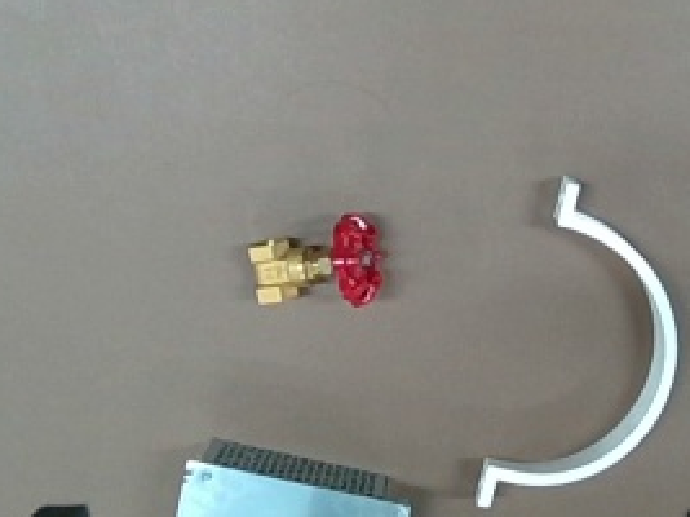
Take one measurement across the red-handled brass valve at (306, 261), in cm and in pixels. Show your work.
Actual size ≈ 7.5 cm
Edges: (249, 261), (381, 261)
Size in pixels = 381 − 249 = 132 px
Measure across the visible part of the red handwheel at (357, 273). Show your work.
Actual size ≈ 5.0 cm
Edges: (357, 215), (357, 306)
Size in pixels = 306 − 215 = 91 px
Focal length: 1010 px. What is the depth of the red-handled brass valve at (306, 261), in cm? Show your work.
Depth = focal length × actual size / size in pixels = 1010 × 7.5 / 132 = 57.4 cm
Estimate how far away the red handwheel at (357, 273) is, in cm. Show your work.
Depth = focal length × actual size / size in pixels = 1010 × 5.0 / 91 = 55.5 cm
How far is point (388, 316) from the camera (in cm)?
59.7
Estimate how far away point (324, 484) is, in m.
0.574
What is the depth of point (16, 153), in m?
0.582
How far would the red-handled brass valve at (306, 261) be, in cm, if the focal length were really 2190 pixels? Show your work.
Depth = focal length × actual size / size in pixels = 2190 × 7.5 / 132 = 124.4 cm
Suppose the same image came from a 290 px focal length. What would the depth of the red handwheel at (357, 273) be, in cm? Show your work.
Depth = focal length × actual size / size in pixels = 290 × 5.0 / 91 = 15.9 cm
